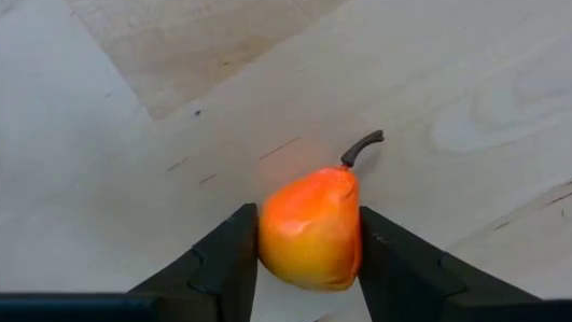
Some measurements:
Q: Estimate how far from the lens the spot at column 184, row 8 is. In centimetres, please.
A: 9.1 cm
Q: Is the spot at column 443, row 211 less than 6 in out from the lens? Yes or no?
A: yes
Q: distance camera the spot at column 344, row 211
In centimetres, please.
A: 8.6 cm
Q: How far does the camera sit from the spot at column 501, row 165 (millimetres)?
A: 115 mm
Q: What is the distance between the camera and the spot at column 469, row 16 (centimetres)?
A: 10.0 cm
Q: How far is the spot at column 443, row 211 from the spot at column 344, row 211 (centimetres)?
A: 5.0 cm
